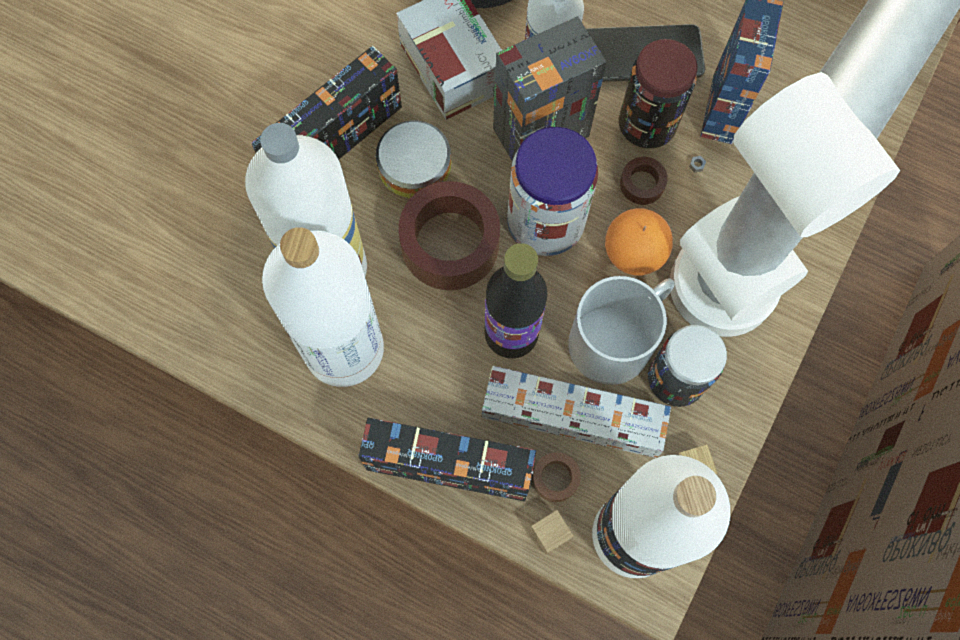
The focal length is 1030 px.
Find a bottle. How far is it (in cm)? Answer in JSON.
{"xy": [300, 188], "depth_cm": 90.2}
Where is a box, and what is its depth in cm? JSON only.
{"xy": [348, 104], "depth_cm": 112.3}
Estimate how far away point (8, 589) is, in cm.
172.6
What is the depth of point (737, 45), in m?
1.06
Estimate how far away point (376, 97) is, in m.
1.15
